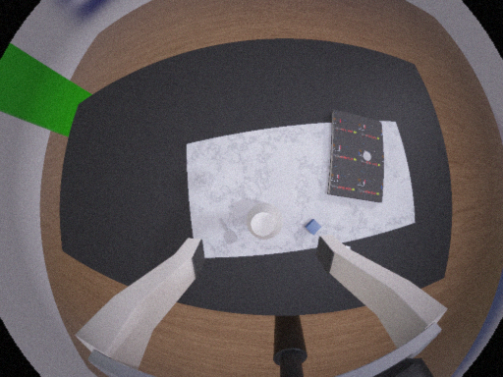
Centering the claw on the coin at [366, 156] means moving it 25 cm right and 7 cm up.
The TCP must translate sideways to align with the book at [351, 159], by 21 cm right.
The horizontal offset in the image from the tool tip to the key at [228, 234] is 5 cm left.
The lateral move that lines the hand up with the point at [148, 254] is 27 cm left.
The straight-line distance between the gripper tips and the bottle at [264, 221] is 10 cm.
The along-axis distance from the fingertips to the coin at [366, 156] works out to 22 cm.
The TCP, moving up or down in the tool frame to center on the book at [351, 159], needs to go 6 cm up.
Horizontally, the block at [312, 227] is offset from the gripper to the right.
